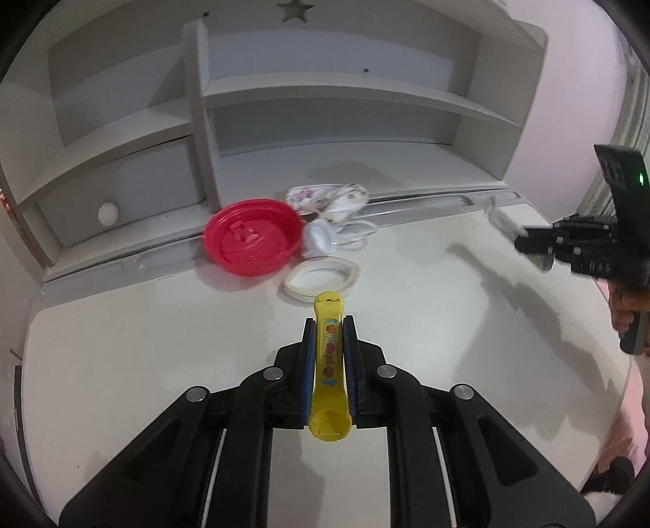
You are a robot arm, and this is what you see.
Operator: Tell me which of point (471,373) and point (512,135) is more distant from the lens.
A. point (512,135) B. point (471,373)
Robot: A
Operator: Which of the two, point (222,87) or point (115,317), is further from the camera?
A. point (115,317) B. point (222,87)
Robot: B
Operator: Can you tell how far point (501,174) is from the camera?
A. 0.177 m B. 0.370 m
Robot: B
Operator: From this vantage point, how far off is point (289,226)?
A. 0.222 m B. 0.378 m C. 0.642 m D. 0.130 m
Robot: A
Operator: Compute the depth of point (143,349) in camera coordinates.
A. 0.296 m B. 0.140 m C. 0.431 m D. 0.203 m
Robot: B
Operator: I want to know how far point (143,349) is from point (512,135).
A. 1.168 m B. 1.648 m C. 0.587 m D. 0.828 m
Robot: C
